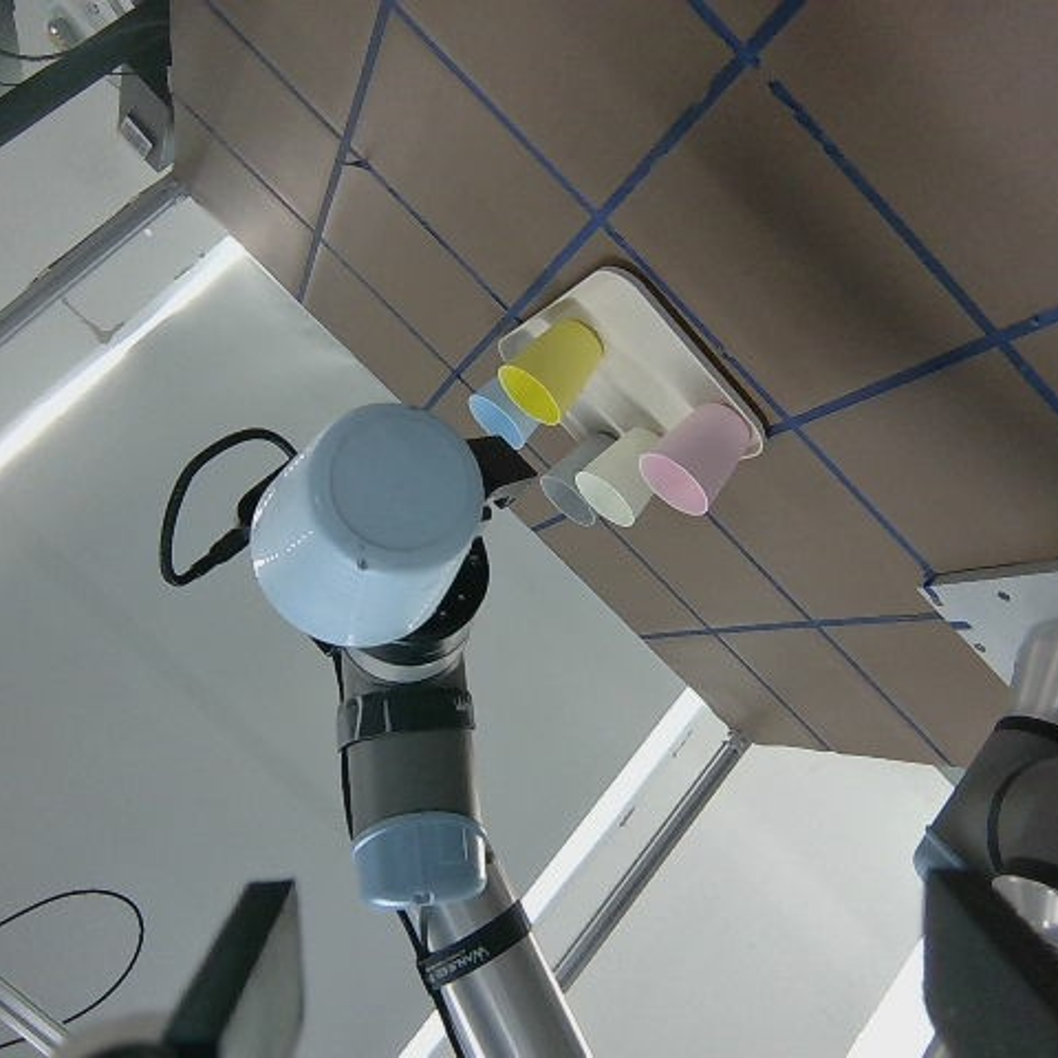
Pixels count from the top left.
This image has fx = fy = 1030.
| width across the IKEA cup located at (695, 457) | 0.067 metres. |
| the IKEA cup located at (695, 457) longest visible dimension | 0.103 metres. |
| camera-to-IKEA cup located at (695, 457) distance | 0.894 metres. |
